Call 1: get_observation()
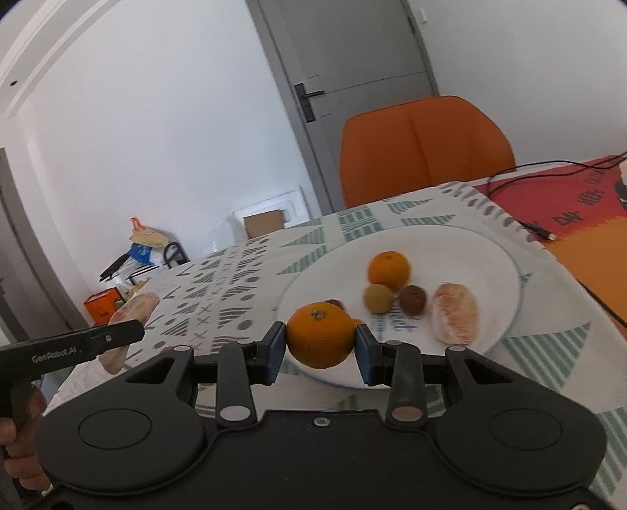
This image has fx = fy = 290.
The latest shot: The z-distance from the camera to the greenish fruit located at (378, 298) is 24.7 centimetres.
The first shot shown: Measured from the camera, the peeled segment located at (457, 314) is 20.1 centimetres away.
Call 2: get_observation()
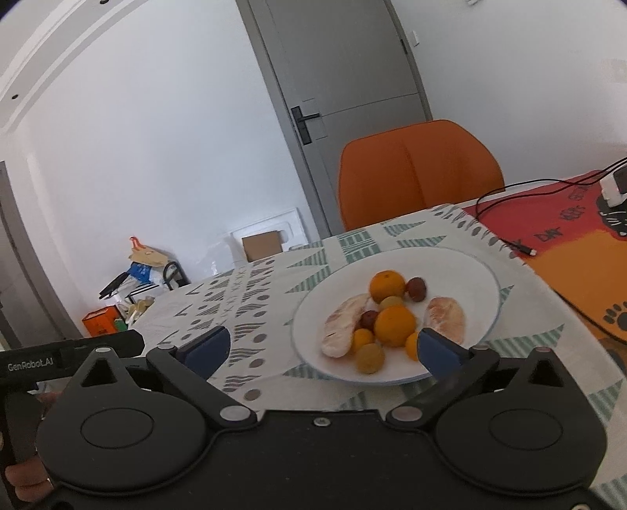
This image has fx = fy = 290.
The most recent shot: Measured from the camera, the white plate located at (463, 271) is 28.8 centimetres away.
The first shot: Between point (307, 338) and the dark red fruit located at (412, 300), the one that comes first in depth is point (307, 338).
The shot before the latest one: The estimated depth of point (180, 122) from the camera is 151.2 centimetres.
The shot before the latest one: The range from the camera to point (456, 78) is 114.6 centimetres.
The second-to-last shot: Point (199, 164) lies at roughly 163.8 centimetres from the camera.
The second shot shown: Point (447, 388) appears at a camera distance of 6.5 centimetres.
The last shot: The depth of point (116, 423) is 4.3 centimetres.
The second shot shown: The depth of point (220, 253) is 170.0 centimetres.
